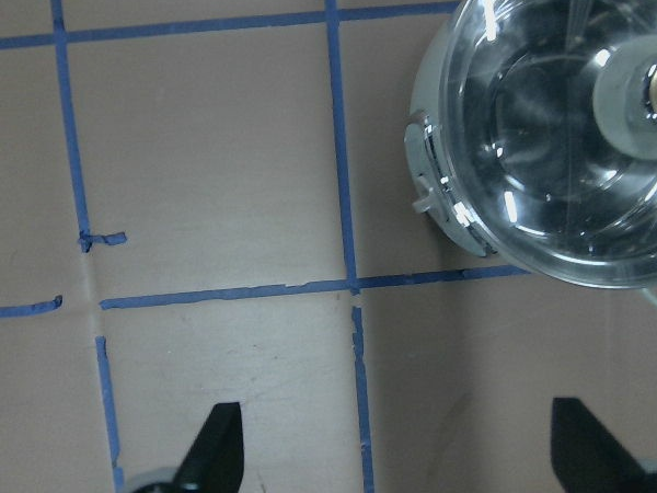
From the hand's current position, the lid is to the right.
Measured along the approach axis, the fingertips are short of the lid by 254 mm.
